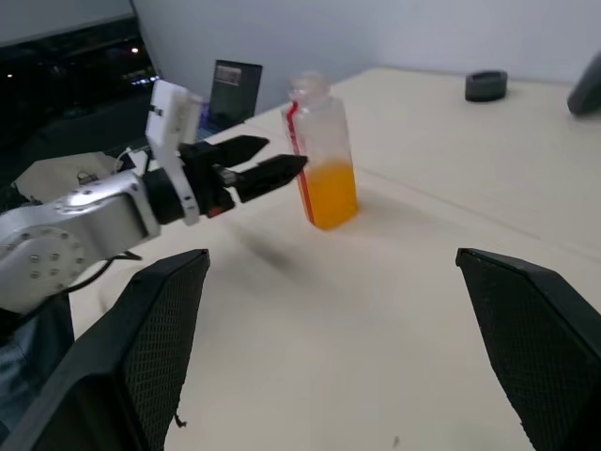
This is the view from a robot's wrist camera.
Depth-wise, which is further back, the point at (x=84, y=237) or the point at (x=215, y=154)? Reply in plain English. The point at (x=215, y=154) is further.
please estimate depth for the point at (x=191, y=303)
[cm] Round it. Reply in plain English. Approximately 8 cm.
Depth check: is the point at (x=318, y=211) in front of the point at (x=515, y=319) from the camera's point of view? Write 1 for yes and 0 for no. 0
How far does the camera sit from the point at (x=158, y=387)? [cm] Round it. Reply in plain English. I'd say 7 cm.
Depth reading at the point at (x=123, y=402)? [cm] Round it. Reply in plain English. About 6 cm from the camera.
